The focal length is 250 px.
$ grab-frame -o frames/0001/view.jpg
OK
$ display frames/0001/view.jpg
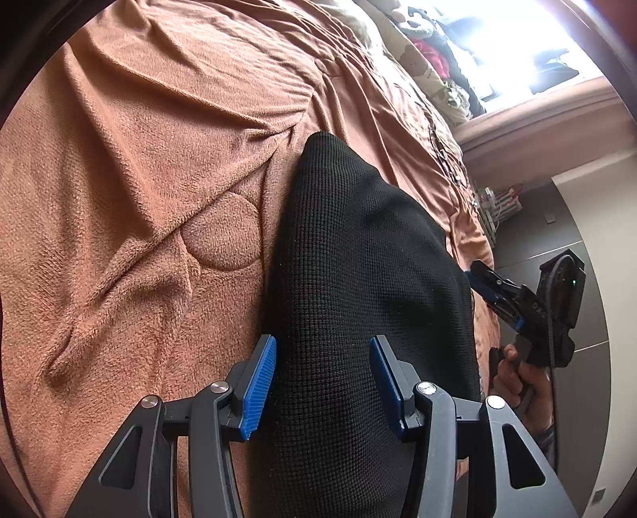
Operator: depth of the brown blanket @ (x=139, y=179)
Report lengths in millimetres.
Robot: ~91 mm
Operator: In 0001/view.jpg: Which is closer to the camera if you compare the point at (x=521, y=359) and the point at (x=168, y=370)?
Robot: The point at (x=168, y=370)
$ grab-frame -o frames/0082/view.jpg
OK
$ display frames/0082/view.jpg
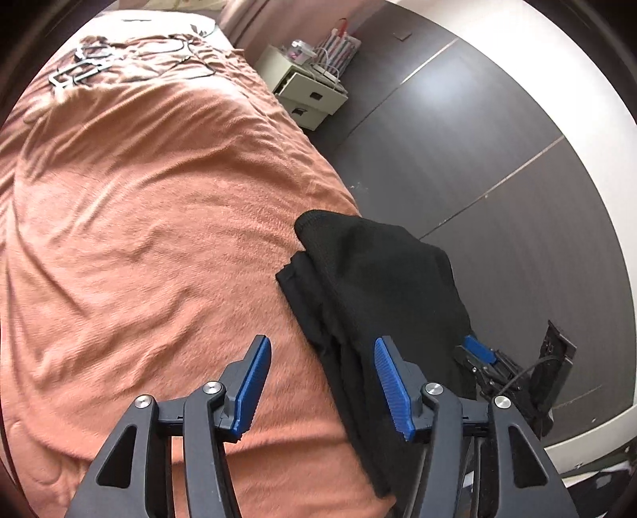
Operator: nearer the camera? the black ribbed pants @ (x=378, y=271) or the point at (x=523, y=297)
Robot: The black ribbed pants @ (x=378, y=271)
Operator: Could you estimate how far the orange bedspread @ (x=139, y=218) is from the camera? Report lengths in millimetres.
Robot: ~172 mm
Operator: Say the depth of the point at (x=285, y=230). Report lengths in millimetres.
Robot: ~276 mm
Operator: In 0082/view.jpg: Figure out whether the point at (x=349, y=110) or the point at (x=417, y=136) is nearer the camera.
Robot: The point at (x=417, y=136)
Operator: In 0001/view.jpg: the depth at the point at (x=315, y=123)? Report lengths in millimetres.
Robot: ~230 mm
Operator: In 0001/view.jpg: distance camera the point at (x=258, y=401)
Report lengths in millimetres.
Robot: ~81 mm
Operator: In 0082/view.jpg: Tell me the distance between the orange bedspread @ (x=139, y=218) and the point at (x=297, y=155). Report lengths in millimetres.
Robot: ~254 mm
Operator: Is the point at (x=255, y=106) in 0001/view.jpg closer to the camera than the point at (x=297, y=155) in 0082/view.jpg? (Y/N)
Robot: Y
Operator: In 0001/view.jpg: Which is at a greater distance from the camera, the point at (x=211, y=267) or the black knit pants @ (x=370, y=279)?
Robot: The black knit pants @ (x=370, y=279)
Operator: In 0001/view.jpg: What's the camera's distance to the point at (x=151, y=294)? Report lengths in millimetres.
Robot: ~95 mm
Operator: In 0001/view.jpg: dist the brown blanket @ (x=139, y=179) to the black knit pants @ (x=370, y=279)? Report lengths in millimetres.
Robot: ~148 mm
